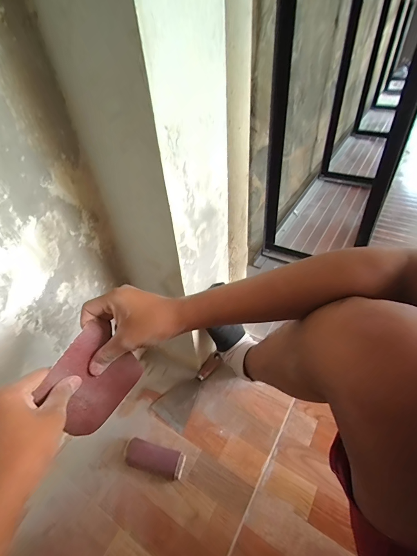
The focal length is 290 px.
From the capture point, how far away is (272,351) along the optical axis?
0.43m

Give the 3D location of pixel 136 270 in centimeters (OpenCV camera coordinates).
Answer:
(-13.3, -1.4, 54.4)

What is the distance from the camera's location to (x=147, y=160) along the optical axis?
36.3 cm

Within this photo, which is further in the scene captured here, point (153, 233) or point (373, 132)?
point (373, 132)

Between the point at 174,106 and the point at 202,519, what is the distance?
64.5 centimetres

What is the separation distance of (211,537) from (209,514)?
0.03 meters

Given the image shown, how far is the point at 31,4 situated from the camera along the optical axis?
312mm

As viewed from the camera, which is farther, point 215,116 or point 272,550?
point 272,550

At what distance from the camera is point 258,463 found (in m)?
0.57

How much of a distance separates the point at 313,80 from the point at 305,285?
110.5 cm

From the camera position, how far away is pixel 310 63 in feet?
3.26

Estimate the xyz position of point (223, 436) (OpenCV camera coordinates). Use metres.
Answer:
(0.032, 0.328, 0.609)

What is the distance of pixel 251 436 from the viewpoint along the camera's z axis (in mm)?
609

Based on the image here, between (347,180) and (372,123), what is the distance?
45.79 inches

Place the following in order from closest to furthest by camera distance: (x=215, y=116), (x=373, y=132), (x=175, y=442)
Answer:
(x=215, y=116)
(x=175, y=442)
(x=373, y=132)

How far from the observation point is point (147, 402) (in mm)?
664

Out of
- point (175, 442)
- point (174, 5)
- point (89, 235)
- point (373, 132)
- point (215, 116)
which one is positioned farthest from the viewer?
point (373, 132)

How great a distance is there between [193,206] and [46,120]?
0.21 metres

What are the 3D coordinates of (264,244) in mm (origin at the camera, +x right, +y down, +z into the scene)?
(197, -119, 1031)

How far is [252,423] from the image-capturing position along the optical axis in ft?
2.06

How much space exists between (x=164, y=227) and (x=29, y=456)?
301mm

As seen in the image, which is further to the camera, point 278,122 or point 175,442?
point 278,122

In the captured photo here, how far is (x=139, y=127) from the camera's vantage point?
34.0cm
